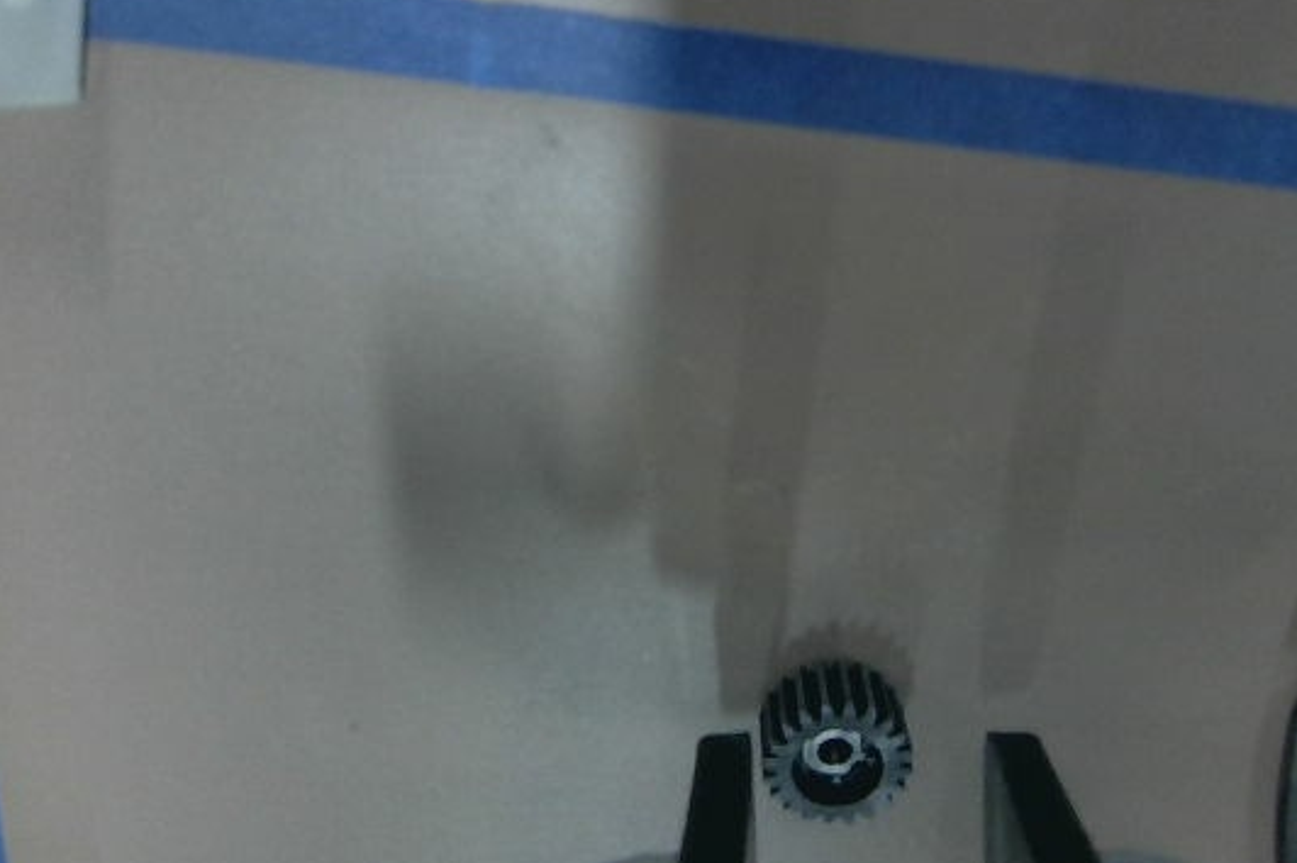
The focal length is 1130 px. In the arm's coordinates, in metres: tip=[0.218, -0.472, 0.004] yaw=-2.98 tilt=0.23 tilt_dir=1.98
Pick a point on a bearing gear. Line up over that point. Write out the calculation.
Bearing gear: pixel (835, 747)
Going straight down, the gripper lands at: (864, 790)
Offset right in the image ≈ -0.003 m
Offset up in the image ≈ 0.005 m
Image right, in the arm's axes = (cos(yaw), sin(yaw)) = (cos(-2.98), sin(-2.98)) = (-0.987, -0.161)
Image up, in the arm's axes = (-sin(yaw), cos(yaw)) = (0.161, -0.987)
Move = offset right * image right + offset up * image up = -0.003 * (-0.987, -0.161) + 0.005 * (0.161, -0.987) = (0.004, -0.004) m
Goal = tip + move = (0.218, -0.472) + (0.004, -0.004) = (0.222, -0.476) m
Length of the move = sqrt(0.004^2 + (-0.004)^2) = 0.006 m
Lined up before moving (within 0.02 m)? 0.006 < 0.02, so yes
